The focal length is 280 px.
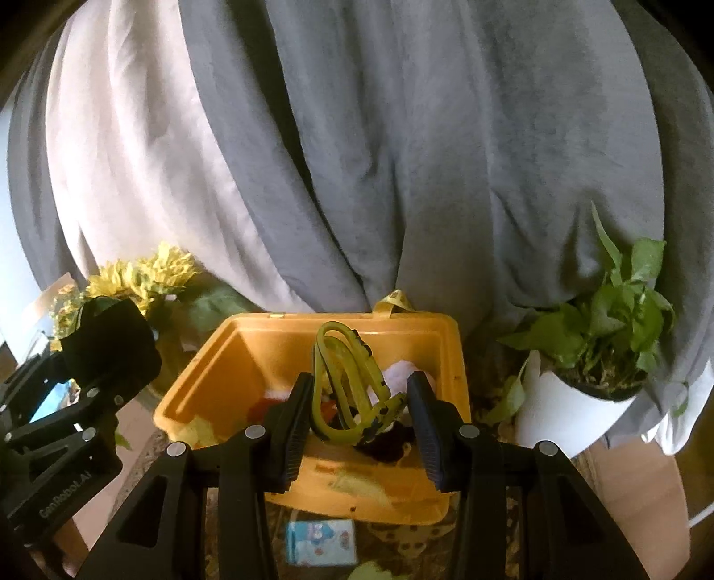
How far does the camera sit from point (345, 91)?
0.210 m

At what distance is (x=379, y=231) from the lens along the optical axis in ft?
0.989

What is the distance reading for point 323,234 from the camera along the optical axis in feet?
0.971

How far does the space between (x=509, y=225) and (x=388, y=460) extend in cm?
30.9

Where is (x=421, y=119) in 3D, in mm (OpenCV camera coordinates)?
(49, -152, 181)

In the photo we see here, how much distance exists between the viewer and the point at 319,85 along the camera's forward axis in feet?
0.650

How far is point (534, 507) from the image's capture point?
0.158 ft

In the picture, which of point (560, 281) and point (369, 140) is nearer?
point (369, 140)

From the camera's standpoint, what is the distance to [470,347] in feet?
1.256

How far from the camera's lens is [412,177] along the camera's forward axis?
0.707 ft

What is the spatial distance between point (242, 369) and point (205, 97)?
37.6 centimetres

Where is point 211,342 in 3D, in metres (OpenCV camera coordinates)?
(-0.187, 0.045, 0.305)

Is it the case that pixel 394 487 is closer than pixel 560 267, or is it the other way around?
pixel 394 487

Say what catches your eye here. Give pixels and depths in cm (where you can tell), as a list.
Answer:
- yellow-green rubbery strap (348,393)
- green scrap (370,570)
- orange bin (222,352): 31.2 cm
- small blue packet (321,541): 19.5 cm
- white pot (575,401): 16.9 cm

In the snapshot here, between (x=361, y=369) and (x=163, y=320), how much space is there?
1.064 feet

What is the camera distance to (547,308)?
0.345 metres

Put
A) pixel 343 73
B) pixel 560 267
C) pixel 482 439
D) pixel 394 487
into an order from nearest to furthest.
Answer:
pixel 482 439
pixel 394 487
pixel 343 73
pixel 560 267

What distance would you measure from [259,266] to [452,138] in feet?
1.100
